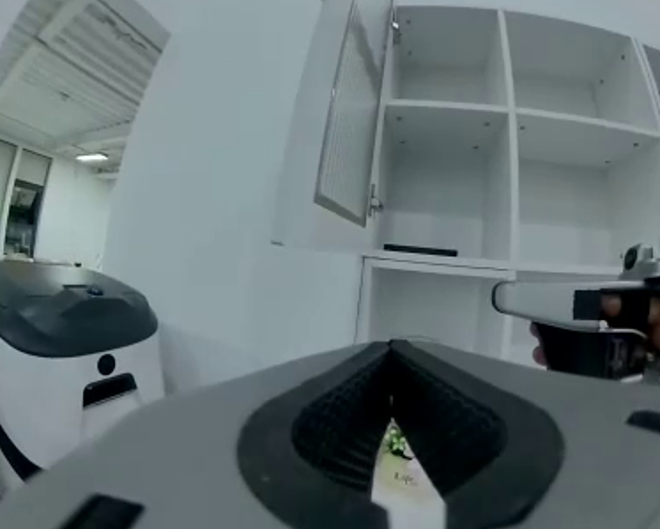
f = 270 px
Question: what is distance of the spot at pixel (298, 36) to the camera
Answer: ~80.0 centimetres

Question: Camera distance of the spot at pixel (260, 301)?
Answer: ~84.6 centimetres

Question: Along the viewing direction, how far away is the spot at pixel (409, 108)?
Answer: ~47.0 centimetres

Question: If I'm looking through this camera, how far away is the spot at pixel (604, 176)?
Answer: ~49.0 centimetres

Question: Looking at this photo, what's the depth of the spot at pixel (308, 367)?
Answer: ~9.7 centimetres

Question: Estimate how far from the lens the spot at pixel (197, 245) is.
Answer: ~93.7 centimetres

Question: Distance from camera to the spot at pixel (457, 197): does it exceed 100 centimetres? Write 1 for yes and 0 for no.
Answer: 0

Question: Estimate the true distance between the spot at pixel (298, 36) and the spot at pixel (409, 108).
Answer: ~70.7 centimetres

